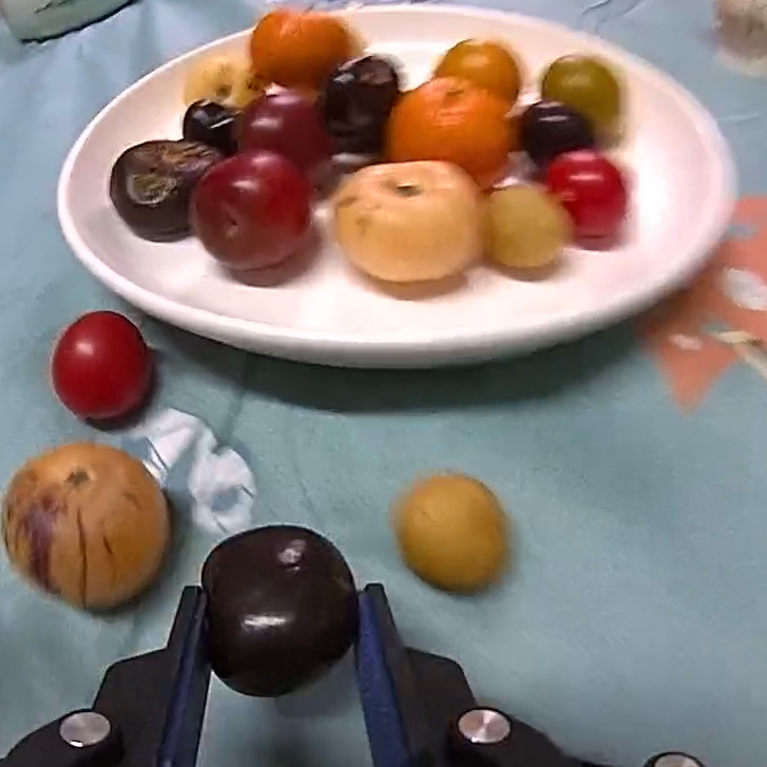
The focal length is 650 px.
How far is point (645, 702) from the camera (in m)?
0.120
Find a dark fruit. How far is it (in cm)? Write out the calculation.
Position in the image: (281, 592)
Edge pixels: (206, 617), (357, 602)
Apparent span = √((357 - 206)² + (617 - 602)²) = 152 px
Physical span ≈ 2.7 cm
Distance from the camera = focal length × physical span / apparent span = 650 × 2.7 / 152 = 11.5 cm
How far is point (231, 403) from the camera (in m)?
0.191
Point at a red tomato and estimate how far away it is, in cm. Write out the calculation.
Position in the image: (104, 364)
Edge pixels: (101, 311), (101, 420)
Apparent span = 420 - 311 = 109 px
Physical span ≈ 3.3 cm
Distance from the camera = focal length × physical span / apparent span = 650 × 3.3 / 109 = 19.7 cm
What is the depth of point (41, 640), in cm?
15.8
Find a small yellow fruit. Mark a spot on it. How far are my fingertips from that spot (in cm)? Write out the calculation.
Where the fingertips would meet: pixel (292, 620), depth ≈ 12.9 cm
Small yellow fruit: pixel (451, 520), depth ≈ 13.6 cm
Forward = object depth - fingertip depth = 13.6 - 12.9 = 0.7 cm
Right of the fingertips ≈ 3.4 cm
Down from the fingertips ≈ -1.9 cm
Straight-line distance = √(forward² + right² + down²) = √(0.7² + 3.4² + (-1.9)²) = 4.0 cm
